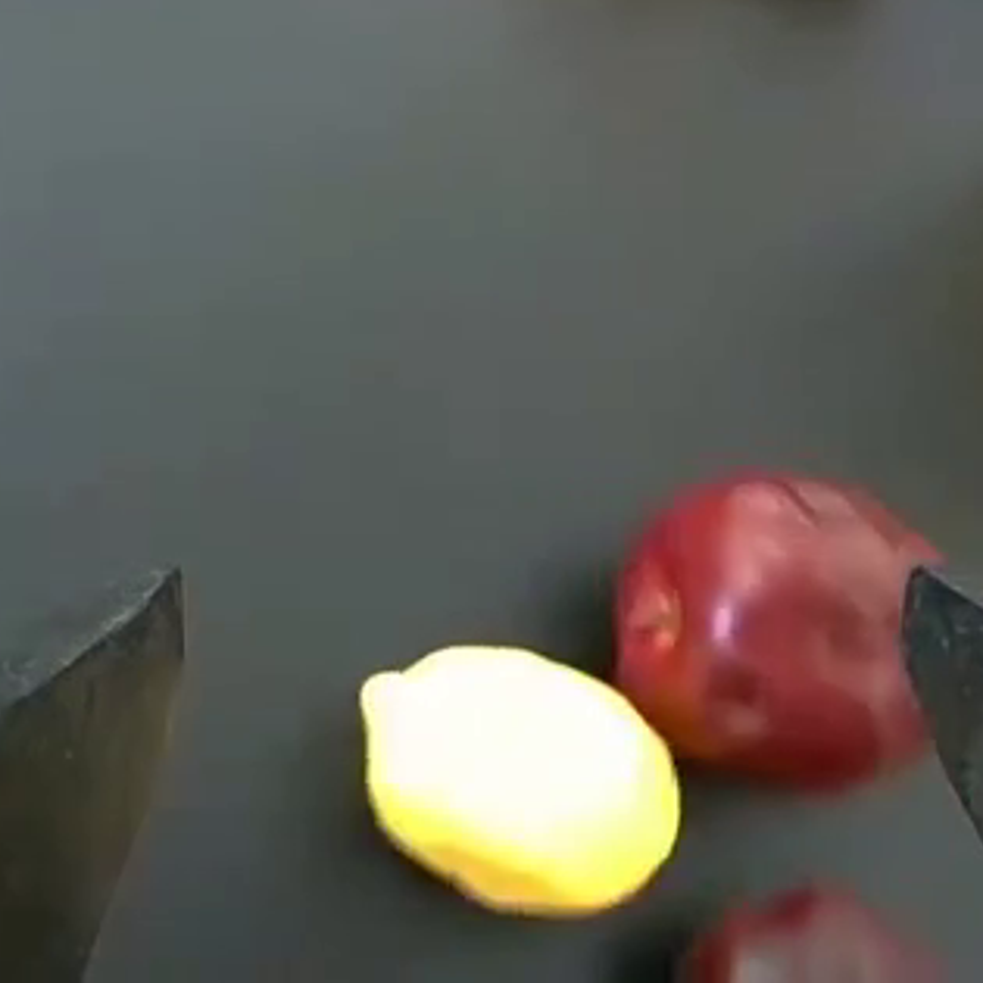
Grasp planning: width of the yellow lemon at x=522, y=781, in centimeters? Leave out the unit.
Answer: 6.5
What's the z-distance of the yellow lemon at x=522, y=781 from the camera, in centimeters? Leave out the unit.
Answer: 19.6
